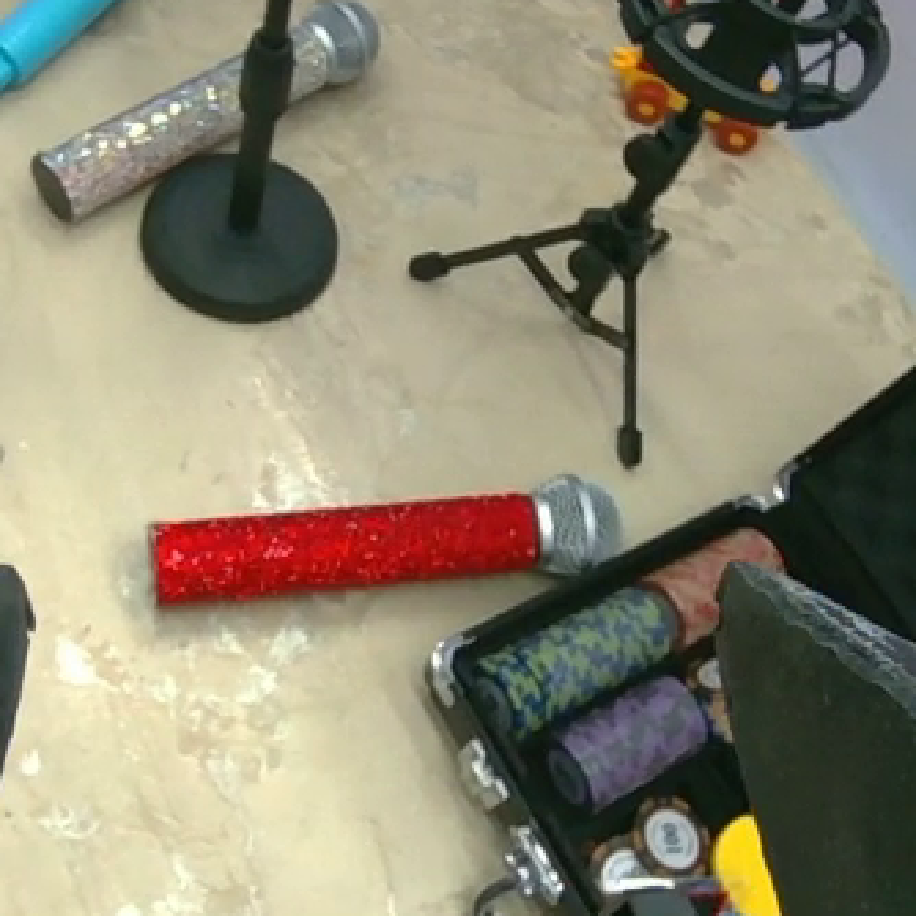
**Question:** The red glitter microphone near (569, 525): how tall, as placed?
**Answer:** 4.8 cm

